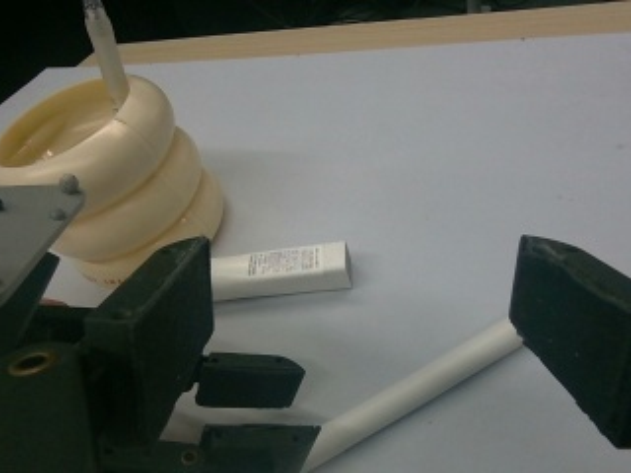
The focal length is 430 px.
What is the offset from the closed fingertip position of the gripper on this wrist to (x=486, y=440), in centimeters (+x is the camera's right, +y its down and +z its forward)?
(5.5, 7.3, 5.2)

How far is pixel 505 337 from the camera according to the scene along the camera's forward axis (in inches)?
6.99

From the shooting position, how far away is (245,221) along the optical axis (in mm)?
284

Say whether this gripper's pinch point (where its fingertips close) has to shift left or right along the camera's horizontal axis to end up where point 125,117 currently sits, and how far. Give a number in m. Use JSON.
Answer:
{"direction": "left", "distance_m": 0.104}

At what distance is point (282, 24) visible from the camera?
1.58 m

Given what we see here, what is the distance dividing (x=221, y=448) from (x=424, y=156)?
21.2 centimetres

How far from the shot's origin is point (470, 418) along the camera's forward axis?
0.561 feet

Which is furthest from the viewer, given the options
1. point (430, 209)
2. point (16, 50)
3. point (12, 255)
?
point (16, 50)

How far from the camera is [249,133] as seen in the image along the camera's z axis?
351mm

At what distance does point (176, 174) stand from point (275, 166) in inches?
3.55

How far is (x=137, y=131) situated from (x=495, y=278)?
0.19m

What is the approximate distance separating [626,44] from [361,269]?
0.819ft

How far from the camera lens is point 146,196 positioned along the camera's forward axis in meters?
0.23

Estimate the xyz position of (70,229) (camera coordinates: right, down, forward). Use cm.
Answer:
(-12.6, -0.4, 22.1)

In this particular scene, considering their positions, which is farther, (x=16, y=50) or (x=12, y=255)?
(x=16, y=50)

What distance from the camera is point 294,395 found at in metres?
0.18

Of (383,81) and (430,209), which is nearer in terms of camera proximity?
(430,209)

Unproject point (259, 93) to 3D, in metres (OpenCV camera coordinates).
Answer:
(-0.051, -0.129, 0.388)

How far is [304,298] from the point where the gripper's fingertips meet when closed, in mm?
123

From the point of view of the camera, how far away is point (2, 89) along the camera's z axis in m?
1.11

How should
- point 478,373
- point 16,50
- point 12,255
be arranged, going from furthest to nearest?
1. point 16,50
2. point 478,373
3. point 12,255

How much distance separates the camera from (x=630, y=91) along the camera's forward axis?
0.857ft

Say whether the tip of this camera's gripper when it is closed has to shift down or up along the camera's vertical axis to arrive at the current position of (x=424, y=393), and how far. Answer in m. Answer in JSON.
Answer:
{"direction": "down", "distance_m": 0.058}

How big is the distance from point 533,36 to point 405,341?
0.31m

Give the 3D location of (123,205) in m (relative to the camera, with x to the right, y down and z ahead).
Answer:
(-0.098, -0.016, 0.220)

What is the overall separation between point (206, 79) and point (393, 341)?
0.35m
